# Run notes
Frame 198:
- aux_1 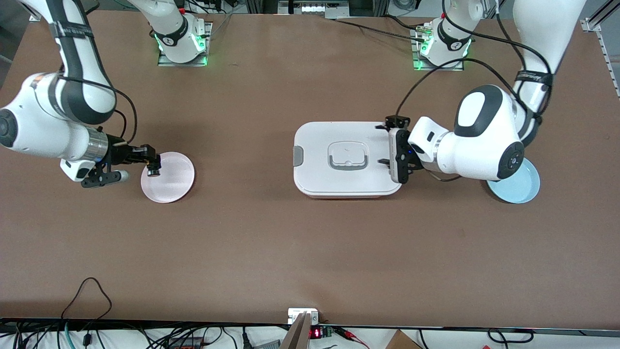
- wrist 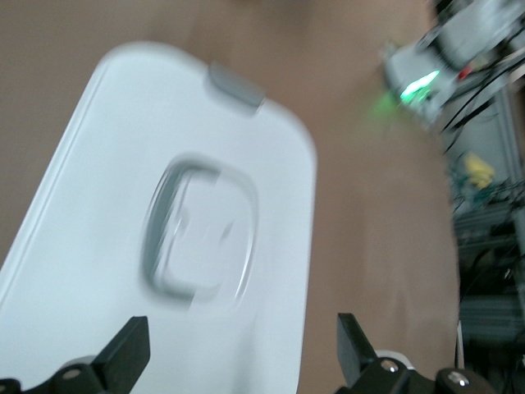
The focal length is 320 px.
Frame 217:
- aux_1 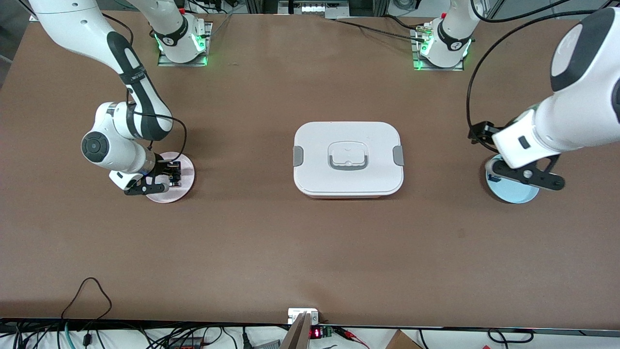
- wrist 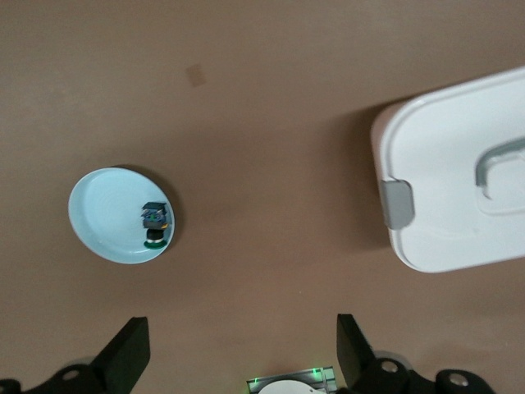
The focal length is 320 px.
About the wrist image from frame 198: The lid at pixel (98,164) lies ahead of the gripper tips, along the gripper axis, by 8.2 cm.
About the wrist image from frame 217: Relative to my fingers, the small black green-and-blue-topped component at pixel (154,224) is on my left.
